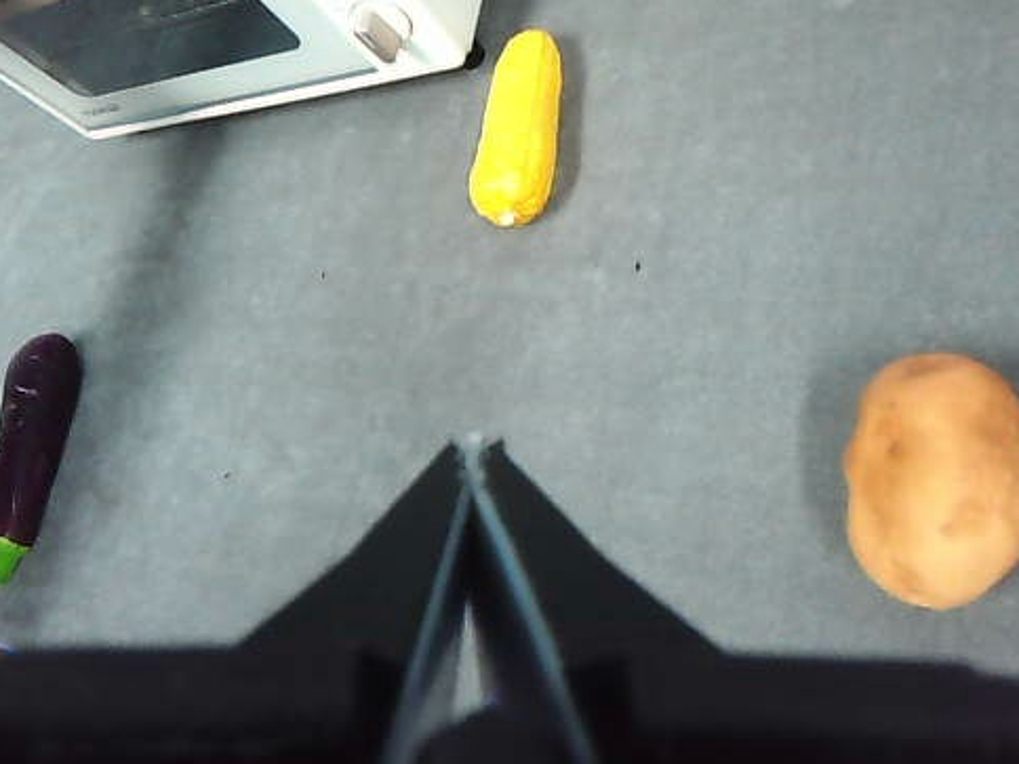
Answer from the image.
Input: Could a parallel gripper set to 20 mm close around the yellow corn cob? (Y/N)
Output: N
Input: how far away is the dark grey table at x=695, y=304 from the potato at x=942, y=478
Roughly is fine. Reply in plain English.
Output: The distance is about 160 mm.
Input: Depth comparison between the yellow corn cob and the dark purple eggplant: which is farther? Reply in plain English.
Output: The more distant is the dark purple eggplant.
